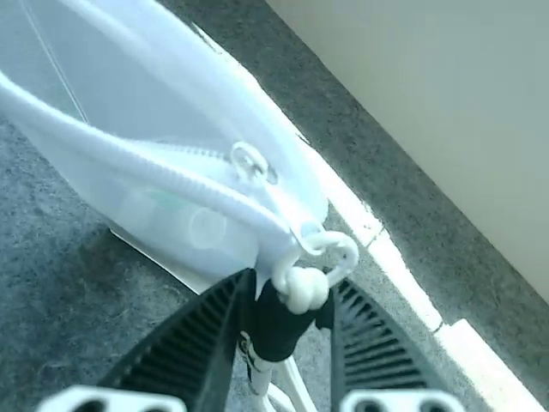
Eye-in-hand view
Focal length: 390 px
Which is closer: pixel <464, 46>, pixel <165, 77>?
pixel <165, 77>
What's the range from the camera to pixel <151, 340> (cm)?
8.9 cm
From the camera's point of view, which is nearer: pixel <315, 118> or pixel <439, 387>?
pixel <439, 387>
